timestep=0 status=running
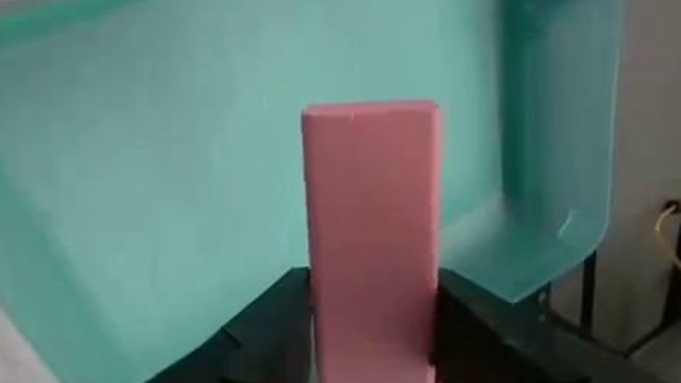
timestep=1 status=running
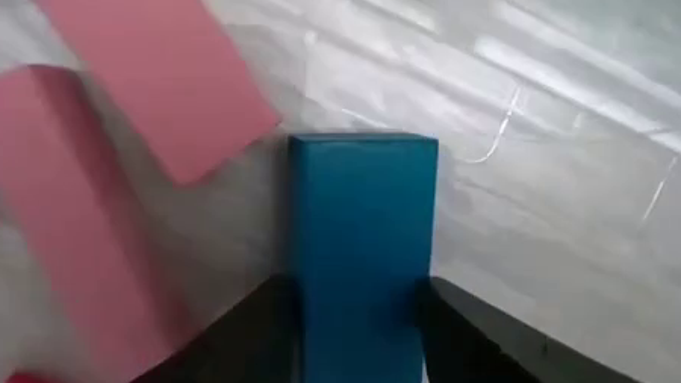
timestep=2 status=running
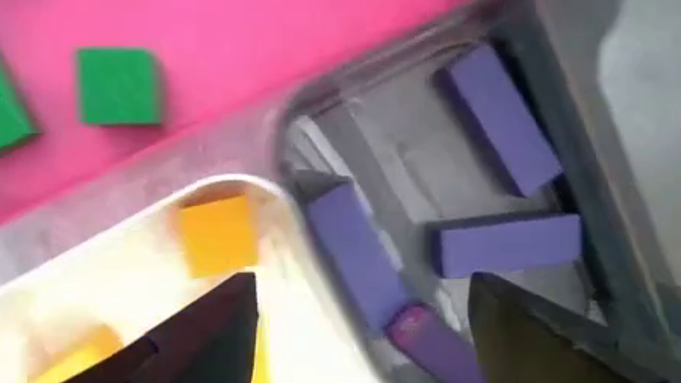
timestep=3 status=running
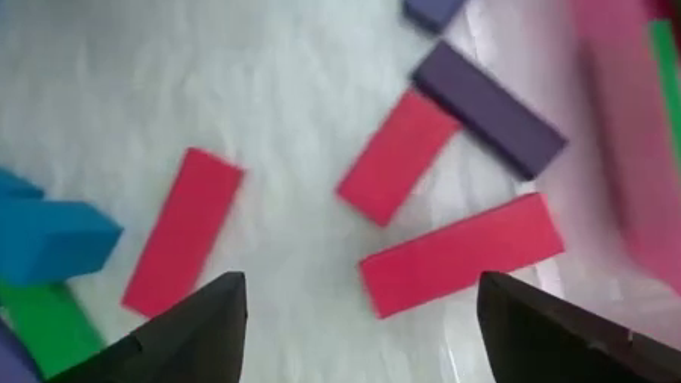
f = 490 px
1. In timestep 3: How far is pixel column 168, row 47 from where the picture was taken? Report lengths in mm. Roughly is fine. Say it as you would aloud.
Two hundred sixty-five millimetres
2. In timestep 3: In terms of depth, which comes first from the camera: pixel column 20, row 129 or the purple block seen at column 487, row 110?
The purple block seen at column 487, row 110
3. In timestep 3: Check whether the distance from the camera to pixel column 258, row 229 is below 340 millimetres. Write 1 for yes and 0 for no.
1
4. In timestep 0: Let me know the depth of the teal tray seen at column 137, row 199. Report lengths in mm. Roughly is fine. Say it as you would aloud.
Two hundred five millimetres
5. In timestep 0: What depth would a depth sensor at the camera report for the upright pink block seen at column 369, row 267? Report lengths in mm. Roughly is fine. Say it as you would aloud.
Ninety-four millimetres
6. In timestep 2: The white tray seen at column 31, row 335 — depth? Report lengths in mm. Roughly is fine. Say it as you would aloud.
Two hundred fourteen millimetres
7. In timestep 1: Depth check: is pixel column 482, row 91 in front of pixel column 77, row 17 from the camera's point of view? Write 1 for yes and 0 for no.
0
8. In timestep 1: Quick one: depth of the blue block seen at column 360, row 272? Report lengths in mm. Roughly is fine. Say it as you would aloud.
One hundred one millimetres
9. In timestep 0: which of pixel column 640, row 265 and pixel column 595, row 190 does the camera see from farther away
Pixel column 640, row 265
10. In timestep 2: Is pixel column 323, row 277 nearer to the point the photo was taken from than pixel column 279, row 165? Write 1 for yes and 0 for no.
1
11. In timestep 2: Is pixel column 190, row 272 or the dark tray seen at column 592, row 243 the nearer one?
Pixel column 190, row 272
